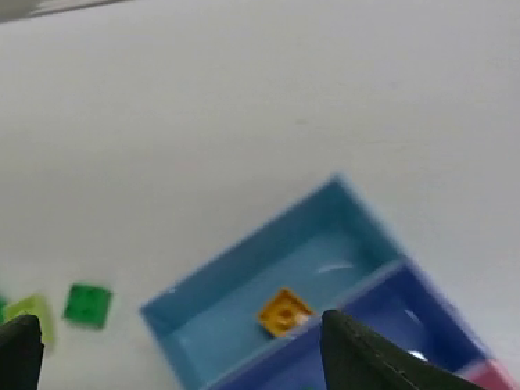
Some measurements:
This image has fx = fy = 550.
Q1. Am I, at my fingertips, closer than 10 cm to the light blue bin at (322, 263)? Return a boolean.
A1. false

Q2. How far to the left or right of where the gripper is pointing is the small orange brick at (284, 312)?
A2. right 6.8 cm

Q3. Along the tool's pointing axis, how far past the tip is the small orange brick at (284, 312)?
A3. about 14.2 cm

